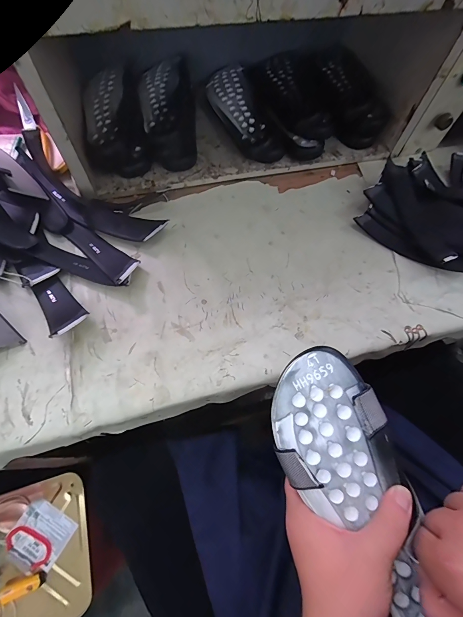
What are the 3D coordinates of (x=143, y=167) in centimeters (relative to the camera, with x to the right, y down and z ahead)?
(-15.2, -24.2, 49.9)

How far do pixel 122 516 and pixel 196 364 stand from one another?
0.25 metres

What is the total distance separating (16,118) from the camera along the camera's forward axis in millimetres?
509

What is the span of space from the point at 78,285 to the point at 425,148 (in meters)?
0.67

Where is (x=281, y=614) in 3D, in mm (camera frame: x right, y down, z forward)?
(56, 341, 323)

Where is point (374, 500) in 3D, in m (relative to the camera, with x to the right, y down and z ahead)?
(0.119, 0.159, 0.240)

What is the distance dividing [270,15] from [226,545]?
63.0cm

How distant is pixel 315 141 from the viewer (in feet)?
1.69

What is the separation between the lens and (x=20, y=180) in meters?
0.43

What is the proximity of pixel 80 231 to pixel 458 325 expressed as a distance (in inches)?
23.04

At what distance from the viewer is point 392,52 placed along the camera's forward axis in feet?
1.44

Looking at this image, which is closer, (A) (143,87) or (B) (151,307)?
(B) (151,307)

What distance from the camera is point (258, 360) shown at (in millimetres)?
383

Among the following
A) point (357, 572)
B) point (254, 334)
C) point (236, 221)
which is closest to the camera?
point (357, 572)

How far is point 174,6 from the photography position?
304 mm

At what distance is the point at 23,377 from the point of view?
14.17 inches

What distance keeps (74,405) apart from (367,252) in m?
0.47

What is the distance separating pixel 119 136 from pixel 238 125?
212 mm

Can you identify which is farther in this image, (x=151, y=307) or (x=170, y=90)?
(x=170, y=90)

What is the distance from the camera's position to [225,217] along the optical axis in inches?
19.49

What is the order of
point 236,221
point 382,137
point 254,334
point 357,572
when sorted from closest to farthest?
1. point 357,572
2. point 254,334
3. point 236,221
4. point 382,137

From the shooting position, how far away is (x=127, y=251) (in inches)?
17.55

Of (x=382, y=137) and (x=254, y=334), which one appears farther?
(x=382, y=137)
